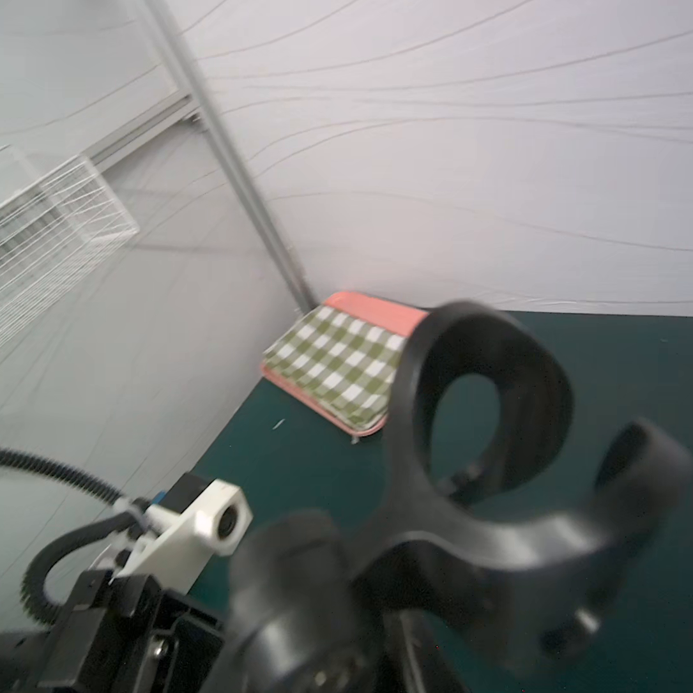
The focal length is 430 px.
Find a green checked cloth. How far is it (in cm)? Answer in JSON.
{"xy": [338, 356], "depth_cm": 68.6}
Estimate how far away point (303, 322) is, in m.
0.792
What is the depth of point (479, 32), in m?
0.415
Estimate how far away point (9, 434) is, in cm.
54.9
